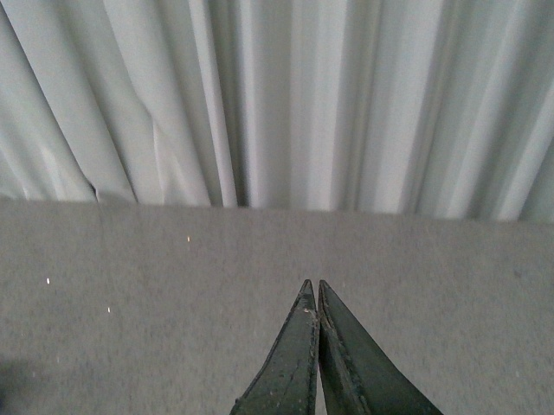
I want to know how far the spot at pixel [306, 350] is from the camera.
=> It's 71 mm away.
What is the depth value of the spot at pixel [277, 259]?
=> Around 548 mm.
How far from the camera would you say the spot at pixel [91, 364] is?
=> Depth: 393 mm.
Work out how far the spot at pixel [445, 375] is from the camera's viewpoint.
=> 377 mm.
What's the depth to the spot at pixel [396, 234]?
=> Its depth is about 604 mm.
